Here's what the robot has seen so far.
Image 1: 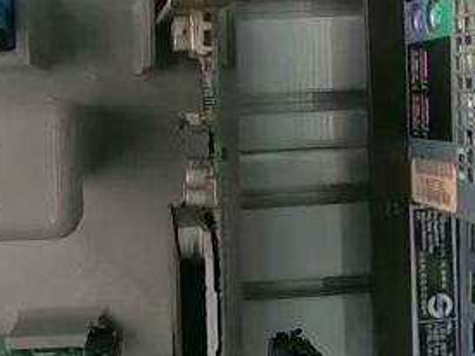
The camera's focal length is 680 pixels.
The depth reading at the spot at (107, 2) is 27.1 cm.
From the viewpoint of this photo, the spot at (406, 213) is 28.4 cm away.
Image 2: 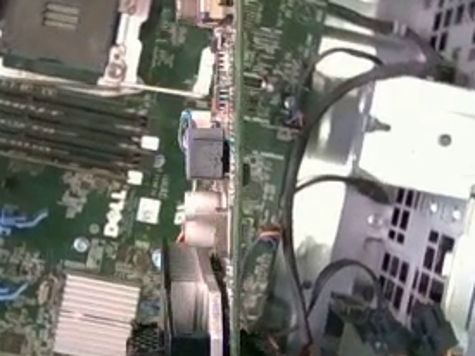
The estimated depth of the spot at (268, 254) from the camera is 38.9 cm.
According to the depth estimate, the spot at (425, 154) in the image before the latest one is 26.5 cm from the camera.
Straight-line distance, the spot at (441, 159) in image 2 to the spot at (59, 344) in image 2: 22.0 cm.
